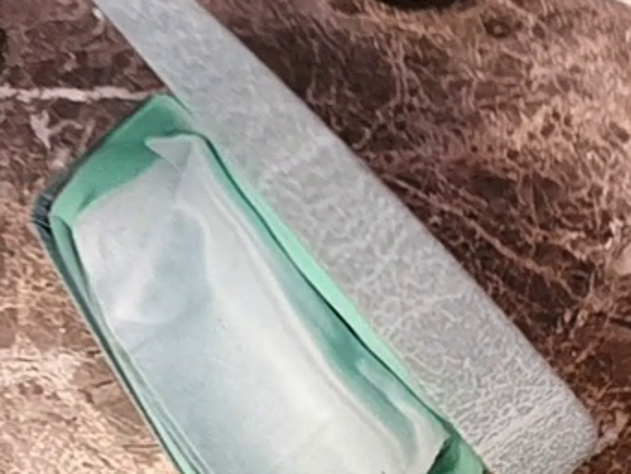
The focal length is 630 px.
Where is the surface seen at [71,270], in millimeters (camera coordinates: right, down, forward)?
(-80, 11, 198)

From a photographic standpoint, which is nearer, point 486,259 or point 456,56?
point 486,259

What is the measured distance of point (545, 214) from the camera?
0.177 meters

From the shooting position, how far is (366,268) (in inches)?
3.88

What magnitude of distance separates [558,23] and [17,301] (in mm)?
214

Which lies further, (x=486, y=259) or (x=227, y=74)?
(x=486, y=259)

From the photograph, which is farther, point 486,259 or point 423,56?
point 423,56

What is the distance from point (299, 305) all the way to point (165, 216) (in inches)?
2.31

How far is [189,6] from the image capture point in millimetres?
122

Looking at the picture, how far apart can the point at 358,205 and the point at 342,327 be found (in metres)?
0.072

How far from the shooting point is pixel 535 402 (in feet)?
0.286

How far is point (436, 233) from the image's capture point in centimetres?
18.3

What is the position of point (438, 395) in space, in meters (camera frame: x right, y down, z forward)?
(0.018, 0.023, 0.091)

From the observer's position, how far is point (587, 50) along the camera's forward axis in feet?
0.618

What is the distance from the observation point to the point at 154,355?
0.588 ft

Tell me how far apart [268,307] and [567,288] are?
85 mm

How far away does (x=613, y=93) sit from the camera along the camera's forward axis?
0.182 meters

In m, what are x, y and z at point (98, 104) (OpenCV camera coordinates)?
(-0.083, -0.051, 0.231)

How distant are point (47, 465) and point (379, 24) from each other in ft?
0.618

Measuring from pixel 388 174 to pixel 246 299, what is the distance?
0.057 metres

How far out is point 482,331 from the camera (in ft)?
0.301

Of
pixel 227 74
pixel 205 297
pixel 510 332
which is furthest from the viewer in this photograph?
pixel 205 297

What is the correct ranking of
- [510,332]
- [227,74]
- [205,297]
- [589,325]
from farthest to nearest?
[205,297] > [589,325] > [227,74] > [510,332]
